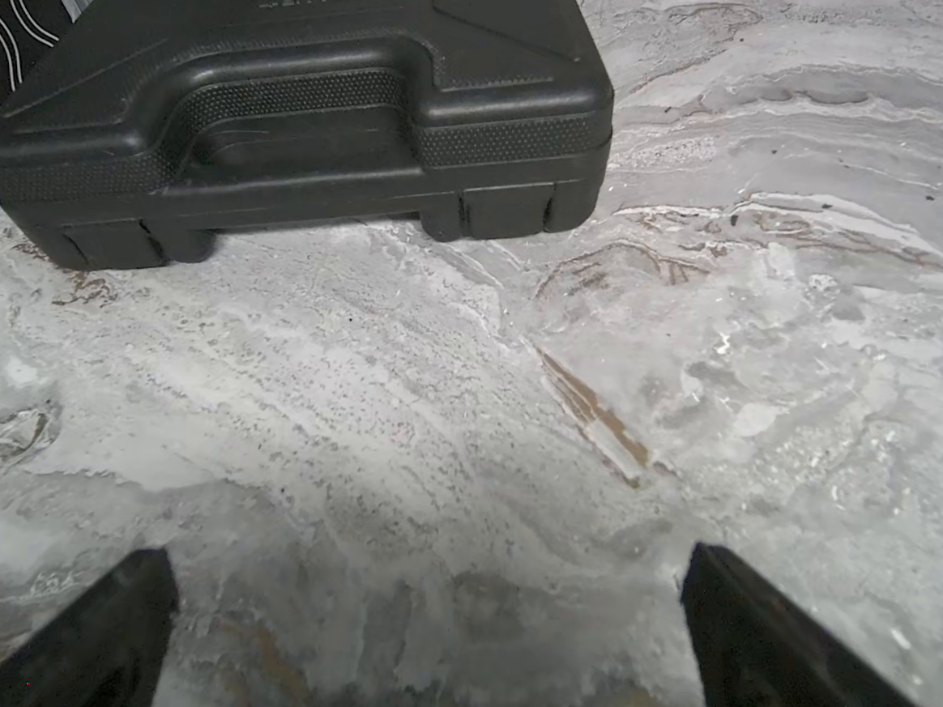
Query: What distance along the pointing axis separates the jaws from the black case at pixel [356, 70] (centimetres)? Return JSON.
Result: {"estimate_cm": 15.8}
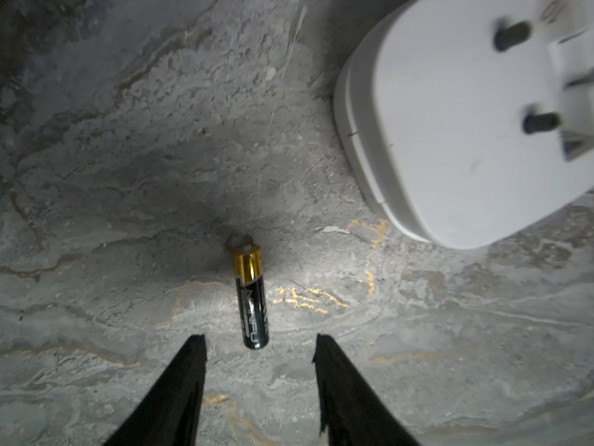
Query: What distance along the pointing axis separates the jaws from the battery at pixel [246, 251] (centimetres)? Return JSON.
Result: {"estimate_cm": 3.8}
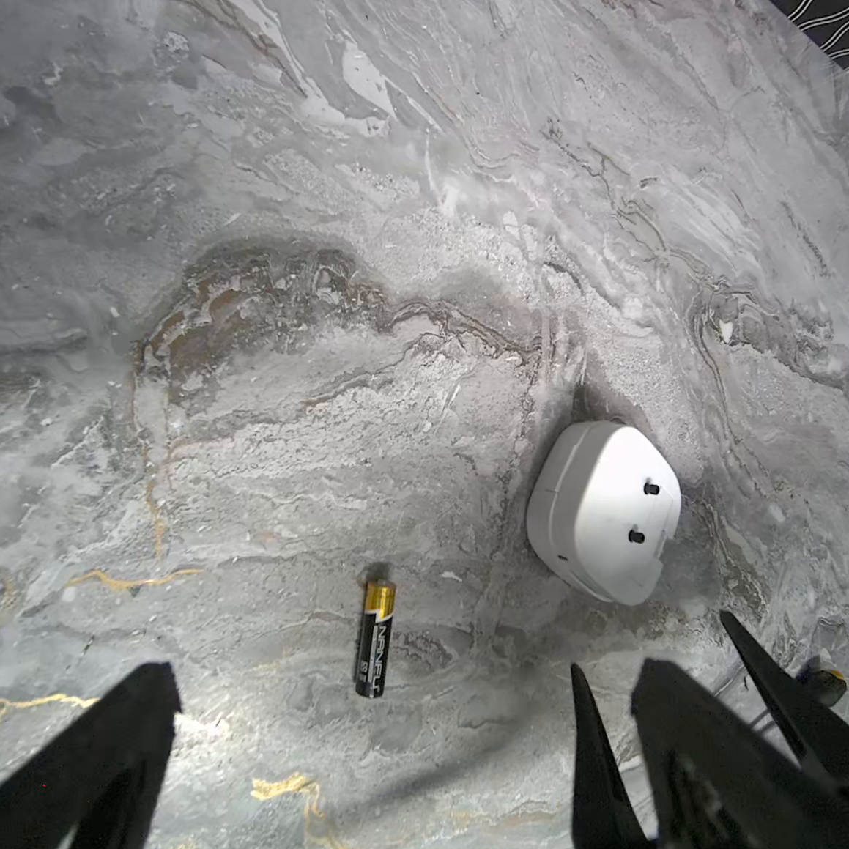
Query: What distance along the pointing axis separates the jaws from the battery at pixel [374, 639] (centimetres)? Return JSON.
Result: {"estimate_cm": 10.2}
